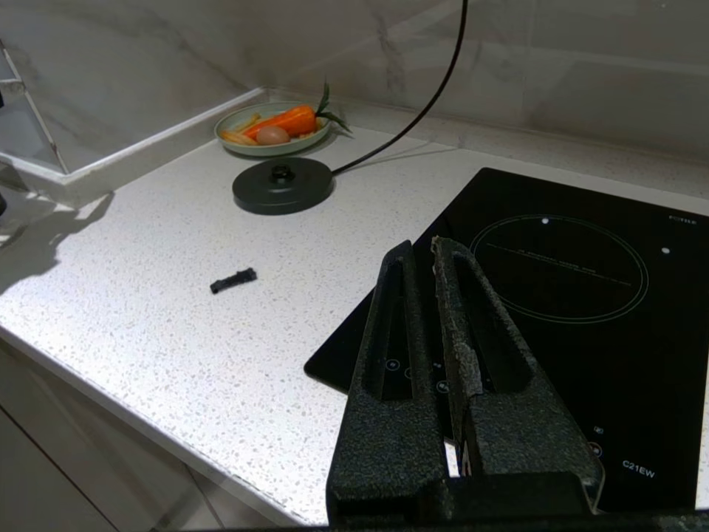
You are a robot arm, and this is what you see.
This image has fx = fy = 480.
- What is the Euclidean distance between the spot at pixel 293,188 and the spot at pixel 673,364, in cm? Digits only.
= 48.6
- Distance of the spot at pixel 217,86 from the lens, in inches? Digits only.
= 33.2
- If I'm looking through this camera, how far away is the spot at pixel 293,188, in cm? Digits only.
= 65.8
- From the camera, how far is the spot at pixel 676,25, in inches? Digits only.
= 20.2
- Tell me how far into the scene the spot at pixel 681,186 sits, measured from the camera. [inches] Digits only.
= 23.0
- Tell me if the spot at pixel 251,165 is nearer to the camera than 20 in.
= No.
